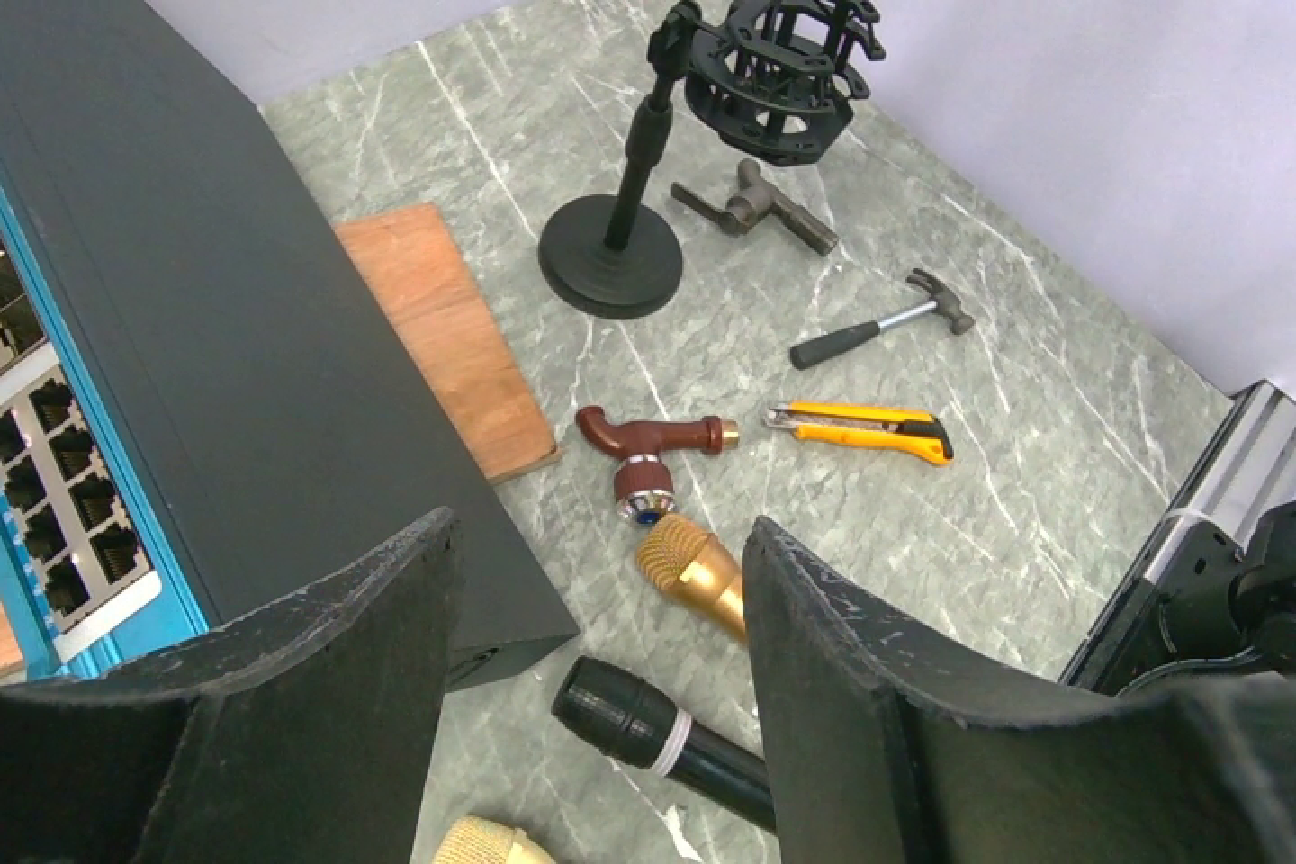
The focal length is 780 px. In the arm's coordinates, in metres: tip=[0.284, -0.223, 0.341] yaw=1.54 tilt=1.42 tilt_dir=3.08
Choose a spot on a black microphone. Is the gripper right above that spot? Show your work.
Black microphone: at (612, 710)
Going straight down, the gripper lands at: (504, 759)
Error right in the image ≈ 0.051 m
Error up in the image ≈ 0.022 m
Image right, in the arm's axes = (cos(yaw), sin(yaw)) = (cos(1.54), sin(1.54)) = (0.031, 1.000)
Image up, in the arm's axes = (-sin(yaw), cos(yaw)) = (-1.000, 0.031)
Move = error right * image right + error up * image up = 0.051 * (0.031, 1.000) + 0.022 * (-1.000, 0.031) = (-0.020, 0.052) m
Target = tip + move = (0.284, -0.223) + (-0.020, 0.052) = (0.264, -0.171) m
Length of the move = sqrt((-0.020)^2 + 0.052^2) = 0.056 m
Lined up (within 0.02 m)? 0.056 >= 0.02, so no
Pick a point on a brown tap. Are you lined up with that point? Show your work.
Brown tap: at (639, 440)
Going straight down, the gripper lands at: (504, 759)
Error right in the image ≈ 0.067 m
Error up in the image ≈ 0.194 m
Image right, in the arm's axes = (cos(yaw), sin(yaw)) = (cos(1.54), sin(1.54)) = (0.031, 1.000)
Image up, in the arm's axes = (-sin(yaw), cos(yaw)) = (-1.000, 0.031)
Move = error right * image right + error up * image up = 0.067 * (0.031, 1.000) + 0.194 * (-1.000, 0.031) = (-0.192, 0.073) m
Target = tip + move = (0.284, -0.223) + (-0.192, 0.073) = (0.092, -0.150) m
Length of the move = sqrt((-0.192)^2 + 0.073^2) = 0.205 m
Lined up (within 0.02 m)? 0.205 >= 0.02, so no
